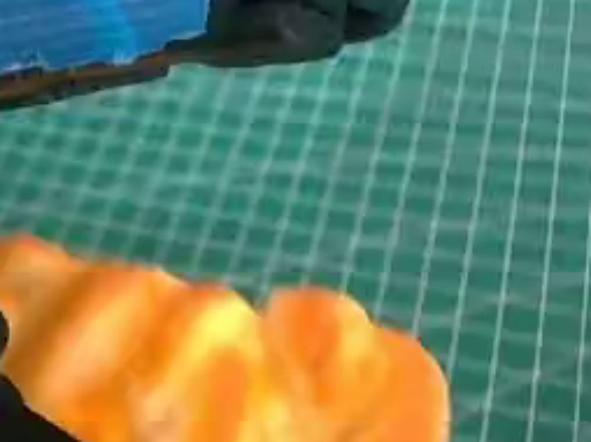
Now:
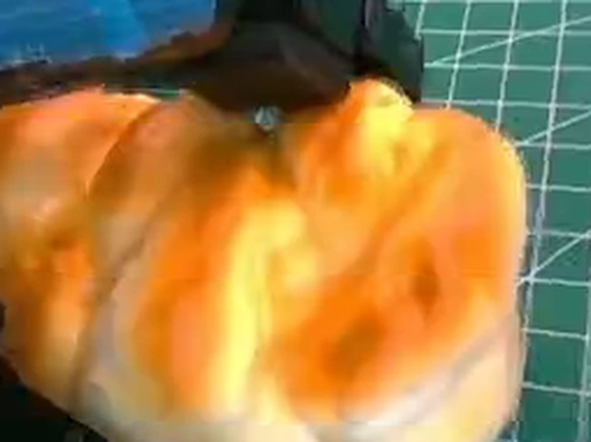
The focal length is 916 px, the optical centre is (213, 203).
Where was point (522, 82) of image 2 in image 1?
[440, 267]
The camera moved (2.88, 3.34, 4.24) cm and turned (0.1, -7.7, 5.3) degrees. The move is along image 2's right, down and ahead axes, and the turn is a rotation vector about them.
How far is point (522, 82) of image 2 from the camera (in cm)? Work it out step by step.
Same point in image 1: (440, 267)
Lens distortion: small
Without the rotation = (440, 267) rotated by (-0.1, 7.7, -5.3) degrees = (581, 243)
Shift in y = 243 − 82 = 161 px
Pixels from centre = 243 − 203 = 40 px
Depth = (focal length × move down − pixels from centre × move ahead) / shift = (916 × 3.34 − 40 × 4.24) / 161 = (3059.44 − 169.6) / 161 = 2889.84 / 161 = 17.9 cm
